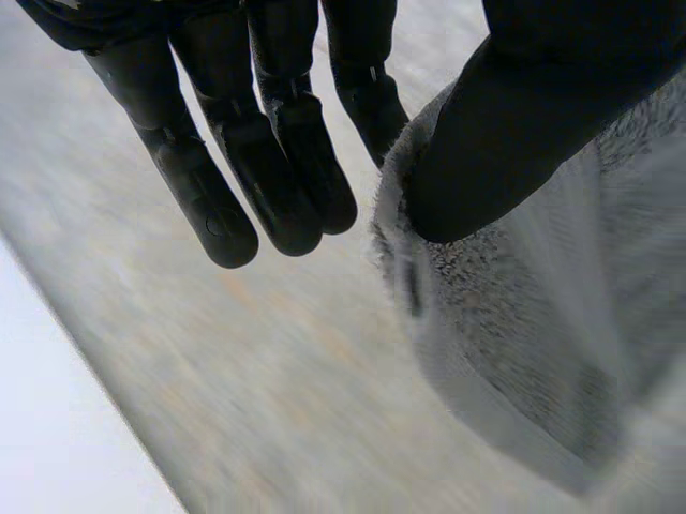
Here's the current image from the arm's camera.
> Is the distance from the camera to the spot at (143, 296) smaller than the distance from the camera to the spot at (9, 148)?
yes
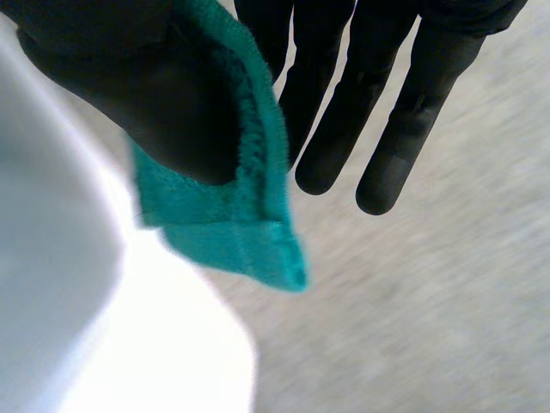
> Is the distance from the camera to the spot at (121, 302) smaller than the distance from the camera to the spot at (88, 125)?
yes
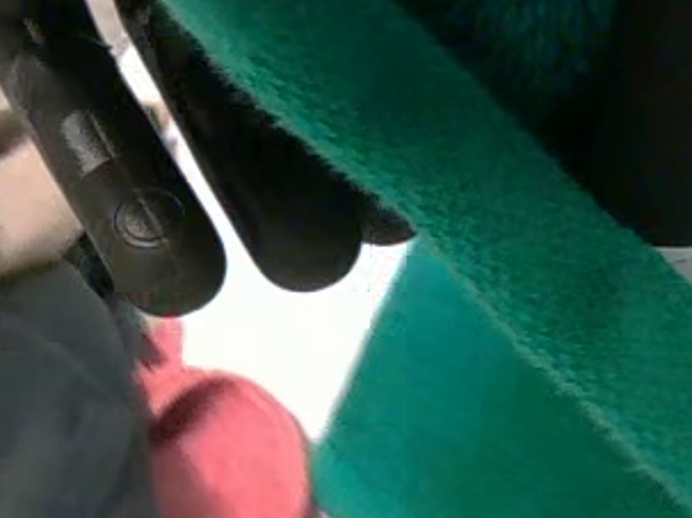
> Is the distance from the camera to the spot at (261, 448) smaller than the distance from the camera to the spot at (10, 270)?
yes
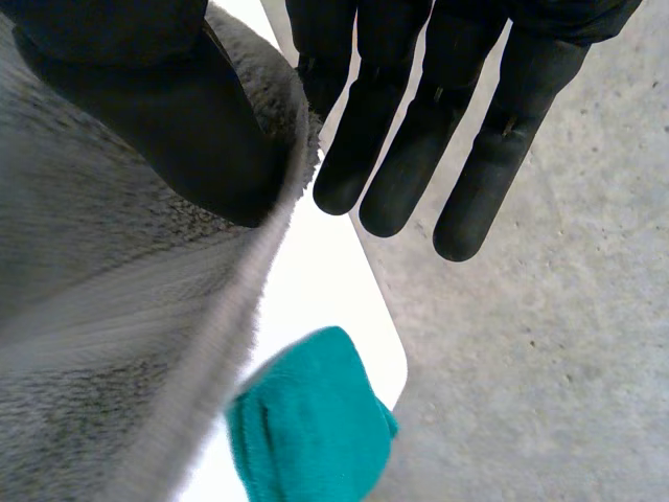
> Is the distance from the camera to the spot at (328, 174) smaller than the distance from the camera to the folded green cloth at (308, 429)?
yes
